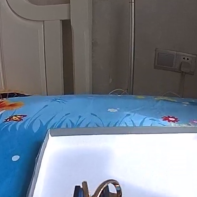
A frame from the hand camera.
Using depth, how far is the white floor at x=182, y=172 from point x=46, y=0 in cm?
86.4 centimetres
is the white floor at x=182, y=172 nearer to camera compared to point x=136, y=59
Yes
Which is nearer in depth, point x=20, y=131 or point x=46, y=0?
Point x=20, y=131
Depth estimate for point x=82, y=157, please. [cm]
28.6 centimetres
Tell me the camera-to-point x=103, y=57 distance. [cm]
87.3 centimetres
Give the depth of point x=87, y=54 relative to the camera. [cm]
82.4 centimetres
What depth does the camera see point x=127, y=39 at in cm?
83.1 centimetres
